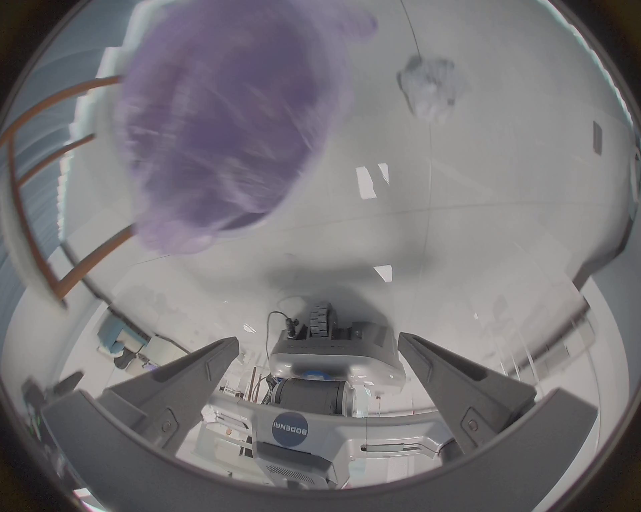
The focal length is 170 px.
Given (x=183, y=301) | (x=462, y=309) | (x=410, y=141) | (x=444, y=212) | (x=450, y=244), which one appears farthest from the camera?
(x=183, y=301)

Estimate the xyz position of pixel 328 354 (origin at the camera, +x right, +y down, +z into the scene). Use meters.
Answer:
(0.025, 0.266, 0.429)

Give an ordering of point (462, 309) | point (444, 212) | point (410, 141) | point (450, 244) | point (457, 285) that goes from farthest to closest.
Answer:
point (462, 309) → point (457, 285) → point (450, 244) → point (444, 212) → point (410, 141)

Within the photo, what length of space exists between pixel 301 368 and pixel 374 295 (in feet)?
1.095

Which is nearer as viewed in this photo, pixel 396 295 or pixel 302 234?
pixel 302 234

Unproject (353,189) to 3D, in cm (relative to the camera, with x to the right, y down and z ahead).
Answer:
(7.4, -14.3, 35.7)

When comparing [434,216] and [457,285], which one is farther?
[457,285]

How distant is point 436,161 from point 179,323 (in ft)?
6.033

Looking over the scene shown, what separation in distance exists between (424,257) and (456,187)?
0.691 ft

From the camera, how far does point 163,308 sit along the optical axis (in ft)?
3.354

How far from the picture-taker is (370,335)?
0.557 meters

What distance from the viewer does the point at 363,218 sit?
399 mm

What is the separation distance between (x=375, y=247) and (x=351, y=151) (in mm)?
247

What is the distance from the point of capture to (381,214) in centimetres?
38.7

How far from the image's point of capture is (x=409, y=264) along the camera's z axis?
0.473 meters

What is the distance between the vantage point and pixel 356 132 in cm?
28.1

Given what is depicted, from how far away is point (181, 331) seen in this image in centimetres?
129.3

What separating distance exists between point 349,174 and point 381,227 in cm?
15.4

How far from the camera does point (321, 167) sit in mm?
332

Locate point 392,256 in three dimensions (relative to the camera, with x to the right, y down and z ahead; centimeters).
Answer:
(20.6, 0.3, 46.2)

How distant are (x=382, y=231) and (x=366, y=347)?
322mm

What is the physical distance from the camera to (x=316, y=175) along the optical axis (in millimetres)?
345
